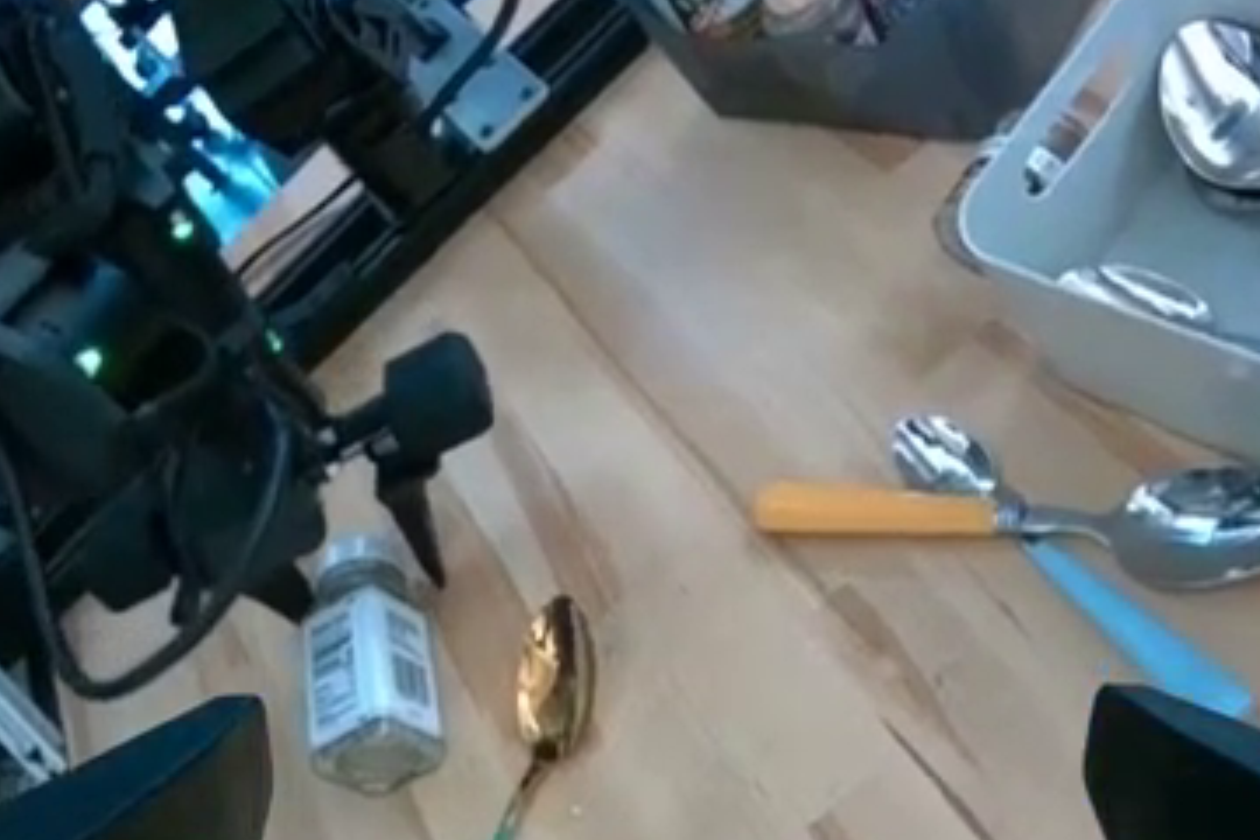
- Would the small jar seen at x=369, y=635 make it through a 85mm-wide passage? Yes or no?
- Yes.
